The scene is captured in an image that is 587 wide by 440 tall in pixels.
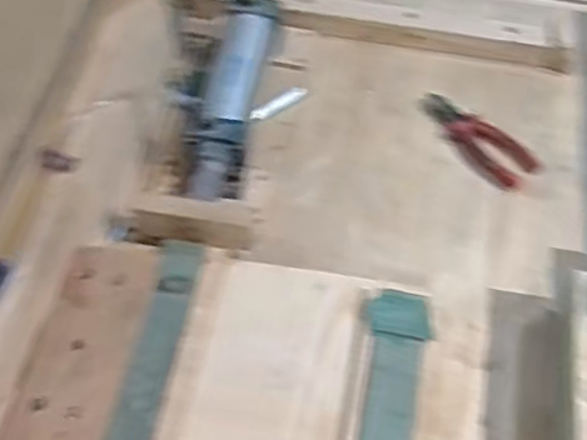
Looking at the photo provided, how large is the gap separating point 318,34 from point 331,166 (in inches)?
7.62

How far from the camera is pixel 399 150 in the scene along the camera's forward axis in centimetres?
86.7

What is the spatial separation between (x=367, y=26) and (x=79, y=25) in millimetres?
354

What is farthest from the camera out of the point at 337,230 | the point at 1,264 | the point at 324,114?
the point at 324,114

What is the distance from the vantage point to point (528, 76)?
2.974ft

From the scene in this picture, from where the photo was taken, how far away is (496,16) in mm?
943

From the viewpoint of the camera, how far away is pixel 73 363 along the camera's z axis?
0.65 meters

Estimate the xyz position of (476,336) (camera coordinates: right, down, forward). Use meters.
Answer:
(0.181, 0.115, 0.737)

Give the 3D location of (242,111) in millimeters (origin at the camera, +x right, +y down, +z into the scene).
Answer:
(-53, -116, 832)

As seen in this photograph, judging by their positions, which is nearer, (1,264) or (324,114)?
(1,264)

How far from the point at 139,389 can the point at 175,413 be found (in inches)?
1.50

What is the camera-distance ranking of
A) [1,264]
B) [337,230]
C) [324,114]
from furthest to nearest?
[324,114] > [337,230] > [1,264]

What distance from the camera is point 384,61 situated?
93.0cm

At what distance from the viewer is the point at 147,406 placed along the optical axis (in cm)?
67.4

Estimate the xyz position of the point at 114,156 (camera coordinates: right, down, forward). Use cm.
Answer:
(-17.9, -6.4, 79.3)

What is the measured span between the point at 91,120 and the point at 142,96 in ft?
0.33

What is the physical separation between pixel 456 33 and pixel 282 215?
0.33 metres

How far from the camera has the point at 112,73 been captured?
0.82 meters

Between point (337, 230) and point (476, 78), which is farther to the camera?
point (476, 78)

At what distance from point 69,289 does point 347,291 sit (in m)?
0.26

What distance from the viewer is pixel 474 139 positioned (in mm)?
858

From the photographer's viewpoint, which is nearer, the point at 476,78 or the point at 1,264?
the point at 1,264

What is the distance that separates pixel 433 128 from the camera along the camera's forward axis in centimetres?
87.9
